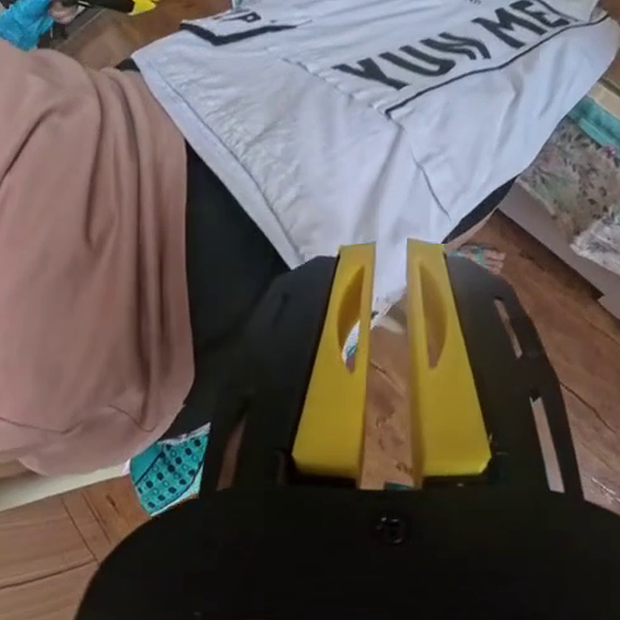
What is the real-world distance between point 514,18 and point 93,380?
78.6 centimetres

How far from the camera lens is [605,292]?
83.0cm

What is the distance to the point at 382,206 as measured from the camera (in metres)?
0.331

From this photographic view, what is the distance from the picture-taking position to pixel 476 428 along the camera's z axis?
6.4cm

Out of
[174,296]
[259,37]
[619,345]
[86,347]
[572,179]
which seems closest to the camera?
[86,347]

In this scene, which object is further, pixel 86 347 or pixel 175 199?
pixel 175 199

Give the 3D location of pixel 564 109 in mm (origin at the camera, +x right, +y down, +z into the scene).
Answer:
(373, -295, 380)

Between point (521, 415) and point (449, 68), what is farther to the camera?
point (449, 68)

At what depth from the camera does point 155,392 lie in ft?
1.033

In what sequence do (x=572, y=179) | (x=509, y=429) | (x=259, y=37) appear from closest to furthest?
(x=509, y=429) < (x=259, y=37) < (x=572, y=179)

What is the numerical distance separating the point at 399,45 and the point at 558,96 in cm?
26.6

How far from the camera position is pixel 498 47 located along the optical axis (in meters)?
0.410

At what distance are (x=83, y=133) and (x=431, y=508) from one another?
0.375m

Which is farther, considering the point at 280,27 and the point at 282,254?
the point at 280,27

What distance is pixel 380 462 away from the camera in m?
1.025

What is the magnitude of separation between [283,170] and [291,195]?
29 millimetres

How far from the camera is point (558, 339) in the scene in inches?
37.08

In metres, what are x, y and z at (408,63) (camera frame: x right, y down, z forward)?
(0.128, -0.349, 0.411)

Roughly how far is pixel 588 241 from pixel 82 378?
2.895 feet

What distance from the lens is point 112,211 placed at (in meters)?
0.287

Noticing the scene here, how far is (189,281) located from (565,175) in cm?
71.6

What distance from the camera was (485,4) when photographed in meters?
0.436

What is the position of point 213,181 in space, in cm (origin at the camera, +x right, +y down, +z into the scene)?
(-9.9, -12.2, 33.5)
